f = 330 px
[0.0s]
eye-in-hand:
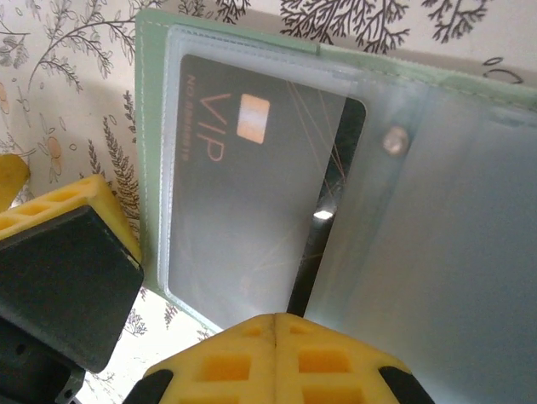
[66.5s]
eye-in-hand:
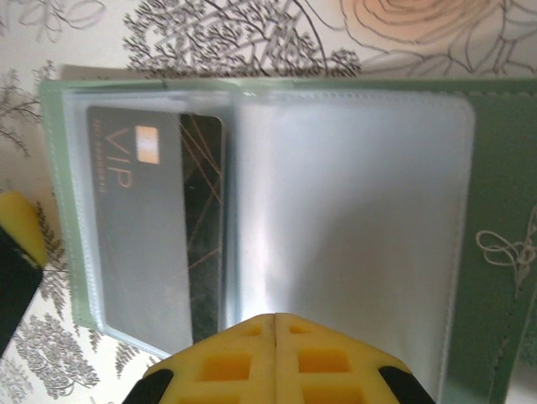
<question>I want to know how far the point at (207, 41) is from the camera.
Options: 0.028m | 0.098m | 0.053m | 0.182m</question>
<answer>0.098m</answer>
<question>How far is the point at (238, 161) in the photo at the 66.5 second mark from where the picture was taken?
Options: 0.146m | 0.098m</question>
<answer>0.098m</answer>
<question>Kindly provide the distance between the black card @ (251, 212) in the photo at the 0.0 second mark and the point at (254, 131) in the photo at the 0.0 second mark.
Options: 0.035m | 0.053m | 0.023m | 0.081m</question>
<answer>0.023m</answer>
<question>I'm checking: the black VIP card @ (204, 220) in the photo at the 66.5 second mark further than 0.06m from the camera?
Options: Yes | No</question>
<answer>Yes</answer>
